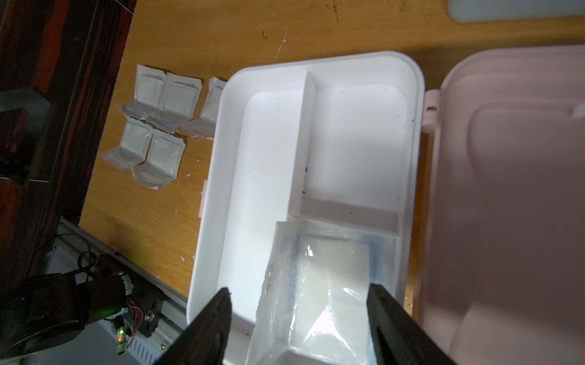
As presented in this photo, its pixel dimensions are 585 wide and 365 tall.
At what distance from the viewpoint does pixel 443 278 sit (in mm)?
128

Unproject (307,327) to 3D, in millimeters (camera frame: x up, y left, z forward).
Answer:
(-100, -9, 149)

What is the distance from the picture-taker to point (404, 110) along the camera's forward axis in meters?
0.146

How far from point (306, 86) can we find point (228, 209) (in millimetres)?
123

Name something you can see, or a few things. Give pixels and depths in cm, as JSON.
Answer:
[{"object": "table", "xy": [189, 31], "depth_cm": 40.9}, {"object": "lid", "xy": [506, 189], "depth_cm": 12.8}, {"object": "open kit", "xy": [316, 64], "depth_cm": 14.8}]

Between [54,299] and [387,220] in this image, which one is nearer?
[387,220]

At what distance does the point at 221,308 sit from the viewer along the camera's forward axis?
0.280 ft

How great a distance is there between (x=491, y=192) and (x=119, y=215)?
57.9 centimetres

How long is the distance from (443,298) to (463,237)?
3.8cm

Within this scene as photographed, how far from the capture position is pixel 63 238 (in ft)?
1.617

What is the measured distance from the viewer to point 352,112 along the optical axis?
160 mm

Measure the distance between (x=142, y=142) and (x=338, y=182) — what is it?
441 mm

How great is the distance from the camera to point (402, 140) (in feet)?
0.474

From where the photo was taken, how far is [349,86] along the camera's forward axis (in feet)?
0.530

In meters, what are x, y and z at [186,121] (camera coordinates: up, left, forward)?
(0.101, 0.199, 0.370)

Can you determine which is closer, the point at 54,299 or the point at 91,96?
the point at 54,299

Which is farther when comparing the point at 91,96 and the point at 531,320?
the point at 91,96

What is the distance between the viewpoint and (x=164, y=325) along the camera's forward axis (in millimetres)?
346
